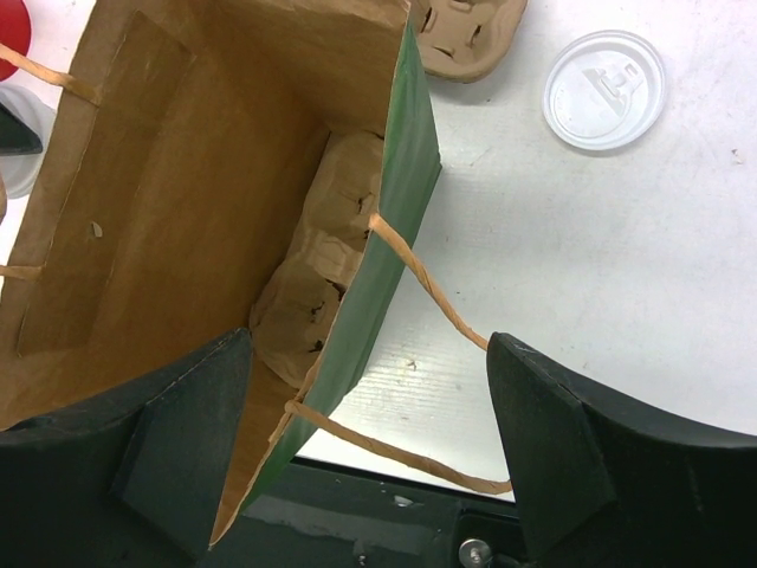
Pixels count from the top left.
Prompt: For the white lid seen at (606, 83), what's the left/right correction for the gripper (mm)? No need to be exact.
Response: right by 191 millimeters

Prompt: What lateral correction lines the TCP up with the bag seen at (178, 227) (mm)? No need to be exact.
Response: left by 110 millimeters

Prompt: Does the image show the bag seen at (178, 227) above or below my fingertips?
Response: above

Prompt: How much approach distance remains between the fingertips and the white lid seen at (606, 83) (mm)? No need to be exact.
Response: 285 millimeters

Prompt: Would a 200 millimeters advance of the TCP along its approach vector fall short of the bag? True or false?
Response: false

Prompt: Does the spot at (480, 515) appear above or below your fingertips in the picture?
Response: below

